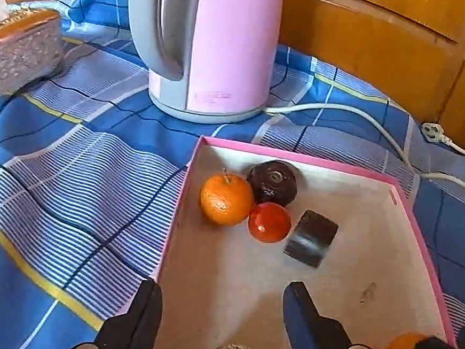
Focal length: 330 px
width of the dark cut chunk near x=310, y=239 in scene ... 27 mm
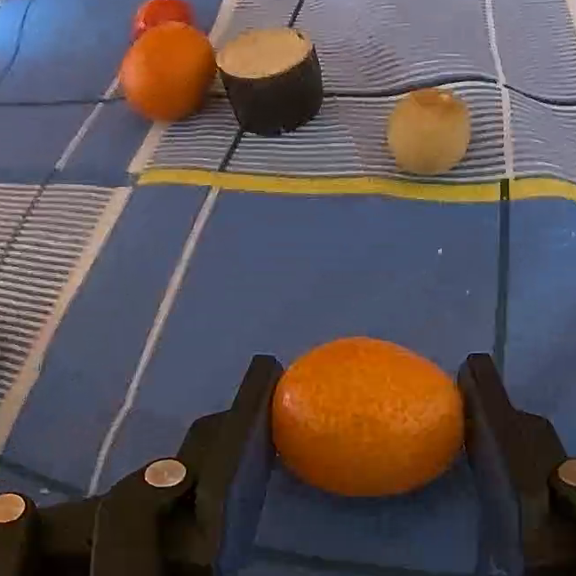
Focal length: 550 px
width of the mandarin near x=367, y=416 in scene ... 36 mm
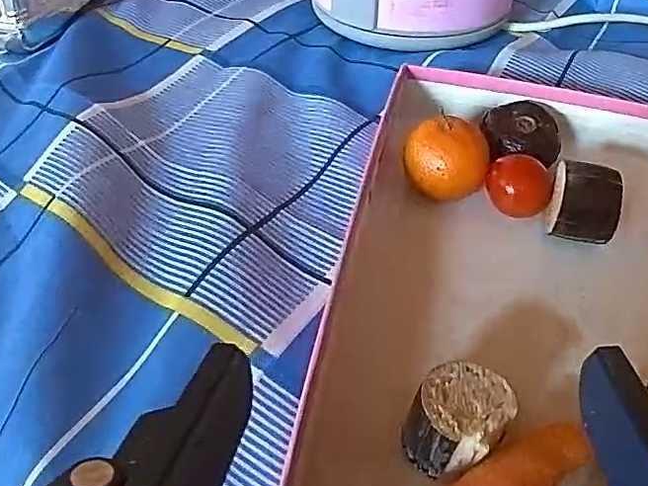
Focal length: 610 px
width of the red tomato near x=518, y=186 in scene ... 29 mm
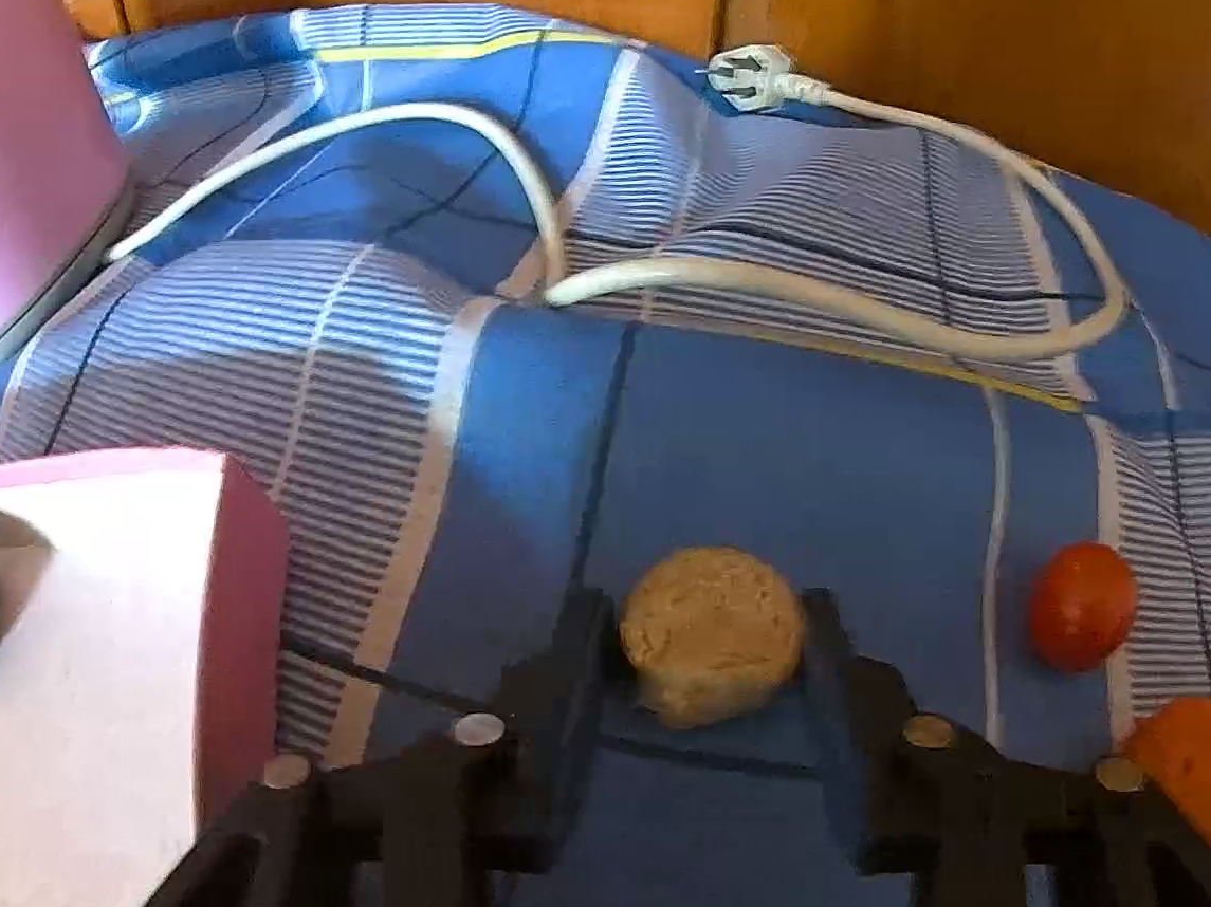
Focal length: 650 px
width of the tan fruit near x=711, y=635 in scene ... 32 mm
